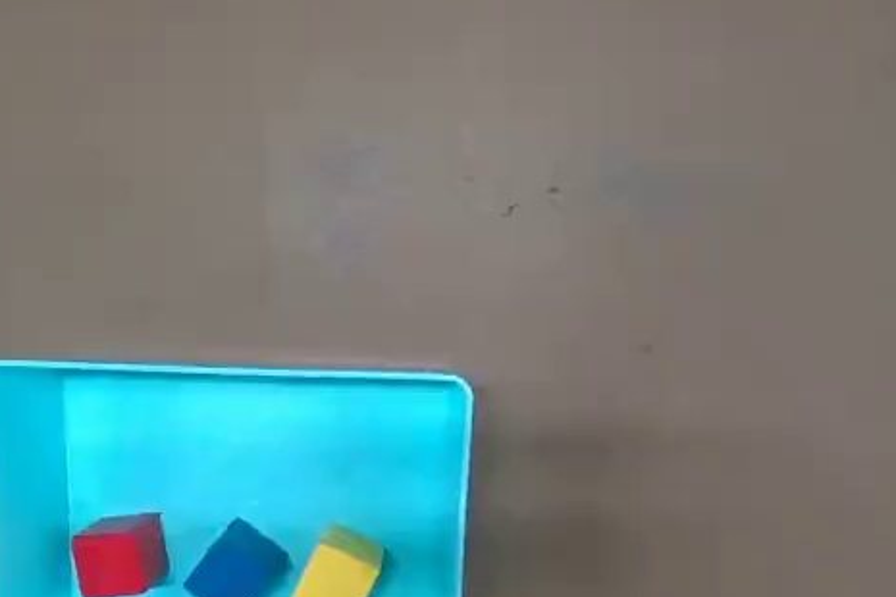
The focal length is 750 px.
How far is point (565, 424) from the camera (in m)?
0.566
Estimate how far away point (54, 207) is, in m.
0.553
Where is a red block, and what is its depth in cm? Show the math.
Pixel: (118, 559)
Edges: (73, 564), (165, 551)
Size in the image = √((165 − 73)² + (564 − 551)²) = 93 px
Actual size ≈ 6.4 cm
Distance = focal length × actual size / size in the image = 750 × 6.4 / 93 = 51.6 cm
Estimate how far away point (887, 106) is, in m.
0.528
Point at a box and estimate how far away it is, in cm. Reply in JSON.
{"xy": [218, 424], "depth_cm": 57.1}
